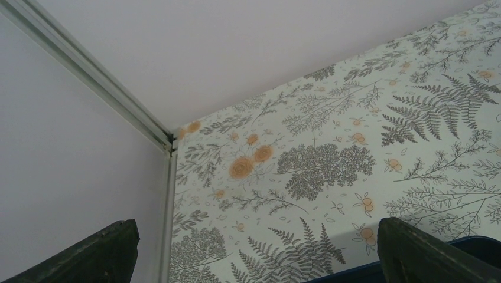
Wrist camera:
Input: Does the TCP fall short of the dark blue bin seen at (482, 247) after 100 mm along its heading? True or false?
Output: False
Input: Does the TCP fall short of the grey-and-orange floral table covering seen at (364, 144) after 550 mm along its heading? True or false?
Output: False
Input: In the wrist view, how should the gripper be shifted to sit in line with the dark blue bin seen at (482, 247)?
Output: 179 mm to the right and 89 mm down, then it's aligned.
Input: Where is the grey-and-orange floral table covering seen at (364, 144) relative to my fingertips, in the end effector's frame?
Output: The hand-frame displacement from the fingertips to the grey-and-orange floral table covering seen at (364, 144) is 147 mm to the right, 78 mm down and 240 mm forward.
